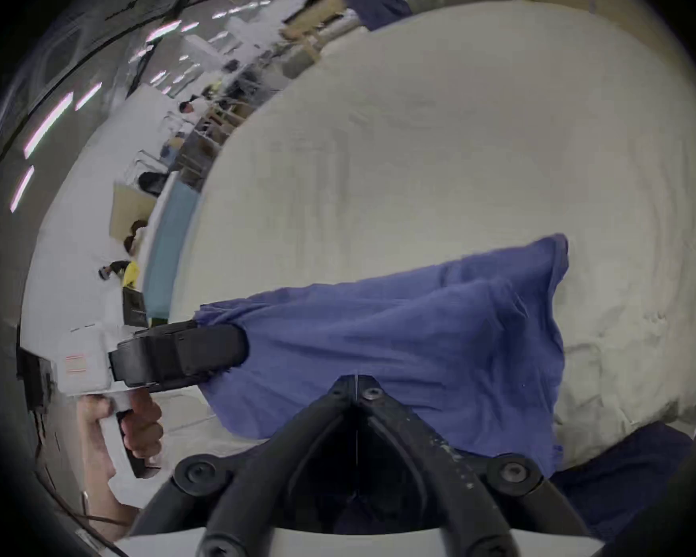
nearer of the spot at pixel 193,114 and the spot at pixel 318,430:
the spot at pixel 318,430
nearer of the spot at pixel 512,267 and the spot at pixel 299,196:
the spot at pixel 512,267
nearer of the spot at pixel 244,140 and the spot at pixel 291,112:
the spot at pixel 291,112
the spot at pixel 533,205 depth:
0.149 m
